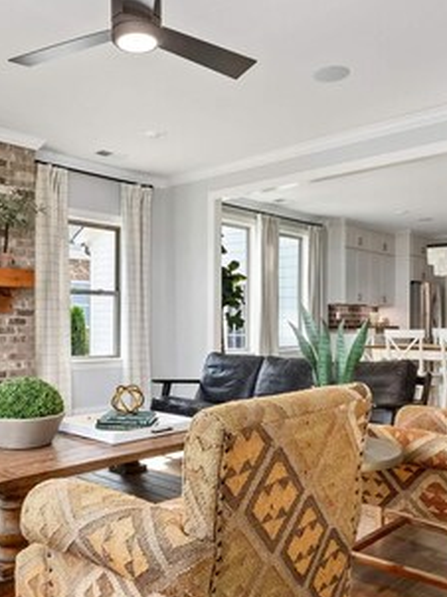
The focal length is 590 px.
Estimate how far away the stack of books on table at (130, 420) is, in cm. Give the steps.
Opposite edges: (96, 420), (157, 422)
Physical size: about 31.0 cm
Size in the image = sqrt((157 - 96)^2 + (422 - 420)^2) = 61 px
Distance from the camera = focal length * physical size / size in the image = 590 * 31.0 / 61 = 299.8 cm
